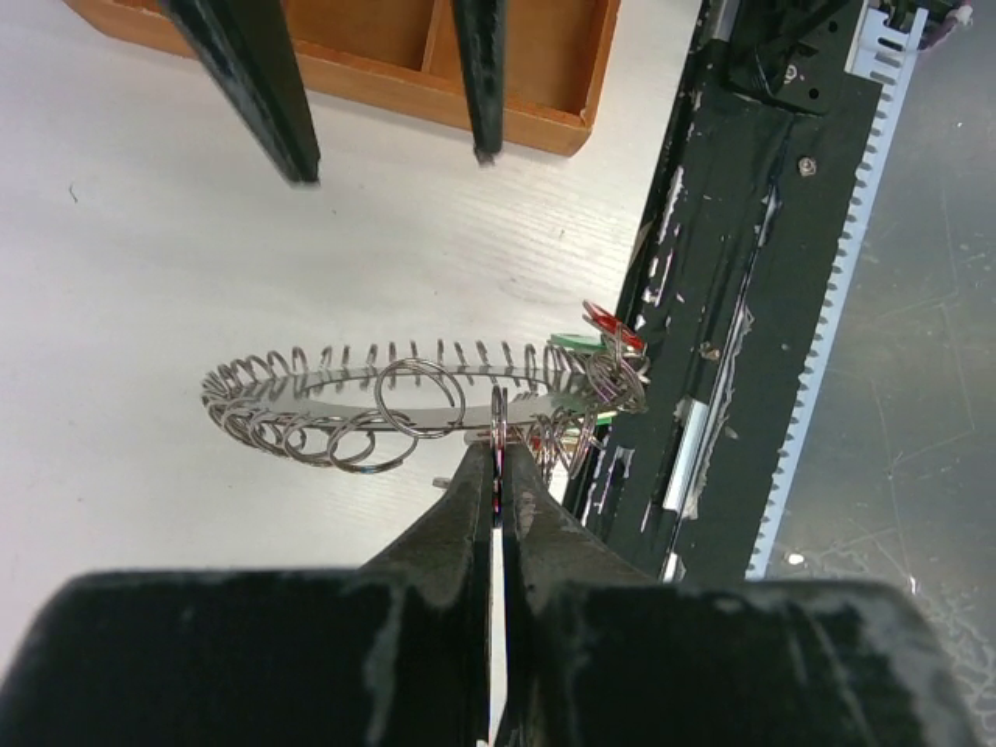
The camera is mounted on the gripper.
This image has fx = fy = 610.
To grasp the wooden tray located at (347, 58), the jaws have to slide left.
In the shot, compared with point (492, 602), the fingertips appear higher.
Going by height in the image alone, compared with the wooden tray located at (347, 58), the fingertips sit lower.
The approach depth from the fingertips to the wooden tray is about 219 millimetres.
